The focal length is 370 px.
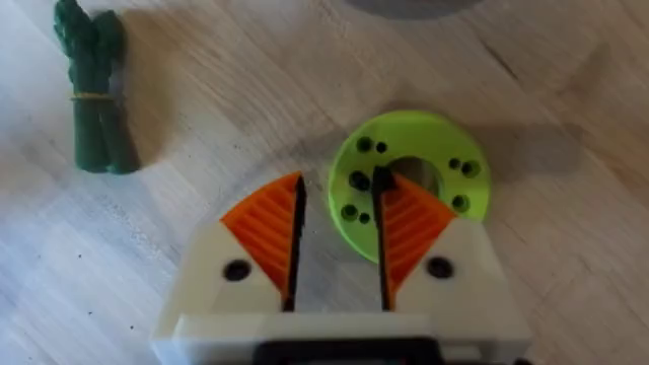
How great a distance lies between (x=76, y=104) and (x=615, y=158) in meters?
0.327

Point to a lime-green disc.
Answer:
(412, 173)

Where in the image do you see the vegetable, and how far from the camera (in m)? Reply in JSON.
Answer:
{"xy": [96, 90], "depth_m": 0.223}

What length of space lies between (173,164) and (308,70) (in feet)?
0.356

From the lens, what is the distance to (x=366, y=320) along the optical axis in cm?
10.9

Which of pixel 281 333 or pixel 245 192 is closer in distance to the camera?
pixel 281 333

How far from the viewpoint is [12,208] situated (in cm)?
25.3

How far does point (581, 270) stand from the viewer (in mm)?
233

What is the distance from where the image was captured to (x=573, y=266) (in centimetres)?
23.4

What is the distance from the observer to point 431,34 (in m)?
0.236

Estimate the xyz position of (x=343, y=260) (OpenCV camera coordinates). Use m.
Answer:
(0.009, 0.054, 0.241)

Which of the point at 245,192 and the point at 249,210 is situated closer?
the point at 249,210

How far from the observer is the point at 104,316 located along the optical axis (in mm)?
251

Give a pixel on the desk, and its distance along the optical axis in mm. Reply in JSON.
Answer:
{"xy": [568, 303], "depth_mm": 234}

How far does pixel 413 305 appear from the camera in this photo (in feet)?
0.404

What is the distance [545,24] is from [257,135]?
195mm

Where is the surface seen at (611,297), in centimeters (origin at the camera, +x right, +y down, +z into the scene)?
(17.8, 7.6, 23.3)

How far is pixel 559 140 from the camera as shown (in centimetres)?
23.3

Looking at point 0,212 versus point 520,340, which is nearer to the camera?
point 520,340

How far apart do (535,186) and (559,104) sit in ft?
0.173
